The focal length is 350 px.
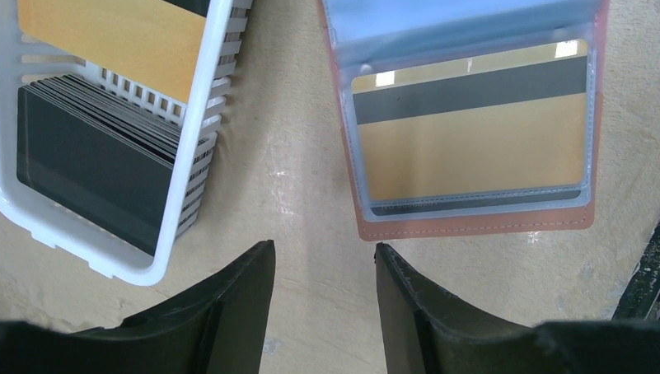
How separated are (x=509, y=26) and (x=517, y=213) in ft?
0.250

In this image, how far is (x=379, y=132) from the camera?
14.8cm

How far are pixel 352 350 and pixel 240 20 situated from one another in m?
0.189

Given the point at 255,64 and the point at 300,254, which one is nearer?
the point at 255,64

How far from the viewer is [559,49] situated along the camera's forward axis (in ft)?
0.401

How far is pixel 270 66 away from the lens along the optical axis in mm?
165

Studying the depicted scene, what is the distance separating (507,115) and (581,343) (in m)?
0.120

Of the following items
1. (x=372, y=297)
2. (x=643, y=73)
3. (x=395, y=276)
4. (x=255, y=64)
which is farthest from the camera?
(x=372, y=297)

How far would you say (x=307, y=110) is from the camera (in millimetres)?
168

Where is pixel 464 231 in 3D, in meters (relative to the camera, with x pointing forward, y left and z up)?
(0.164, -0.063, -0.021)

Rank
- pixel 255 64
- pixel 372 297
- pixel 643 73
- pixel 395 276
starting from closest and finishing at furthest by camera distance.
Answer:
1. pixel 395 276
2. pixel 643 73
3. pixel 255 64
4. pixel 372 297

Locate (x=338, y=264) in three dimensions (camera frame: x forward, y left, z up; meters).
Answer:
(0.195, -0.005, -0.042)

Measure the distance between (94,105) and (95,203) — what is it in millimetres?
48

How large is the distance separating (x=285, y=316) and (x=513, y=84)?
17.7 cm

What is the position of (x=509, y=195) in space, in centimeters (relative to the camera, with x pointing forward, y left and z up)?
(14.4, -7.5, -0.4)

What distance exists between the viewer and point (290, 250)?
0.200m

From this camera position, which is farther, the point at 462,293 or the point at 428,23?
the point at 462,293

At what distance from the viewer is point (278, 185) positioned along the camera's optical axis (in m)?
0.187

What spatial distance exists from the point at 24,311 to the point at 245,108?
27.5 centimetres

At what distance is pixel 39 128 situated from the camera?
173 mm

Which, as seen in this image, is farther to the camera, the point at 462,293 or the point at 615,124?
the point at 462,293

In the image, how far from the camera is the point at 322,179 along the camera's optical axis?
17.9cm

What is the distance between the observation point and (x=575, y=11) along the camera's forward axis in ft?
0.389
